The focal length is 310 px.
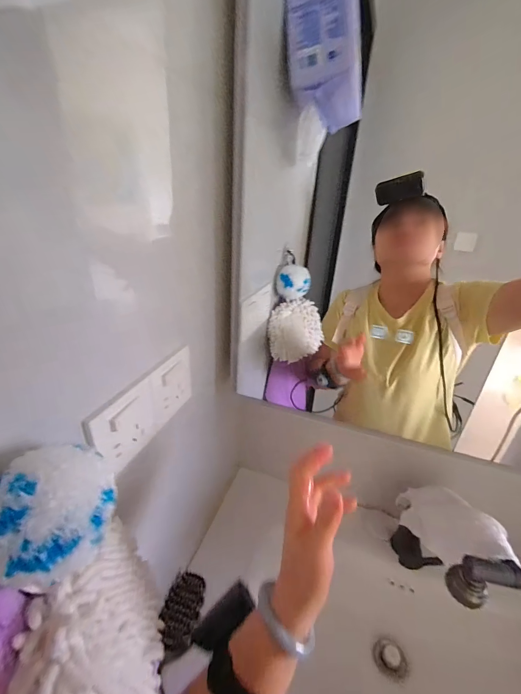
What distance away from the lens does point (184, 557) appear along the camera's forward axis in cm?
56.3

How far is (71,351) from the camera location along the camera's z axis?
682 millimetres

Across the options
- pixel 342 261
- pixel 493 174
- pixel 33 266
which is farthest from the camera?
pixel 342 261

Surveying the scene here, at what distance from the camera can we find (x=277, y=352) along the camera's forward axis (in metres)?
0.782

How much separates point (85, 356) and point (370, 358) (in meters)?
0.678

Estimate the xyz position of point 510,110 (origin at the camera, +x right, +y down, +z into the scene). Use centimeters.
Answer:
(91.2, -86.2, 114.1)

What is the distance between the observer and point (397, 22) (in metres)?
1.131

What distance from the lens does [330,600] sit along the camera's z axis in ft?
2.062

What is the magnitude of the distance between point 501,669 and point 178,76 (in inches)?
47.07

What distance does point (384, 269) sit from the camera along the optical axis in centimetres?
79.2

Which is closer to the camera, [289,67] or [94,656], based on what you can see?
[94,656]

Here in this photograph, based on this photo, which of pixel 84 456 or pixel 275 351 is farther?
pixel 275 351

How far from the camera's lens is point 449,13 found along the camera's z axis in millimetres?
1062

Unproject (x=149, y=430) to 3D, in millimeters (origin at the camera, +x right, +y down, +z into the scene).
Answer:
(-131, 99, 370)

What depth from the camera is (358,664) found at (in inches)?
22.78

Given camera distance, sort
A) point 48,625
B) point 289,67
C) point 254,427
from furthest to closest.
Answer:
1. point 254,427
2. point 289,67
3. point 48,625

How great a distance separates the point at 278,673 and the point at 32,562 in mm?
246

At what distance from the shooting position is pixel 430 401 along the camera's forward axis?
768 millimetres

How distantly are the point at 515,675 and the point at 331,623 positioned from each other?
0.291 metres

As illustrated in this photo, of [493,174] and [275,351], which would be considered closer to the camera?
[275,351]

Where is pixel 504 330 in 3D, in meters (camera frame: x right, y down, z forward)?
(0.492, -0.033, 0.632)

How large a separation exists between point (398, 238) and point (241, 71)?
0.506 m

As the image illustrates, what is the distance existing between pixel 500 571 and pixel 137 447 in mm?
485
